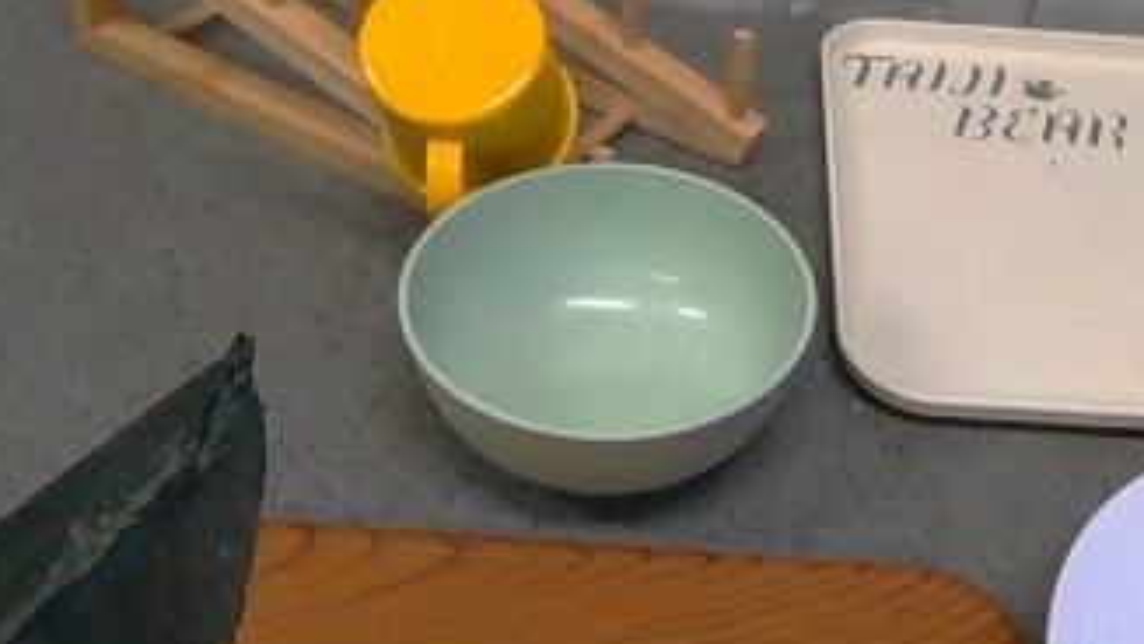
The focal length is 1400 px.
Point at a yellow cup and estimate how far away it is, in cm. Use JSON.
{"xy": [470, 82], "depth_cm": 49.3}
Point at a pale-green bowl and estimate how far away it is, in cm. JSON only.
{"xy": [610, 320], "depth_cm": 51.7}
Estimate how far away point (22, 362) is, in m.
0.498
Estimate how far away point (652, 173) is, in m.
0.519
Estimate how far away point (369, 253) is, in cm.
56.2
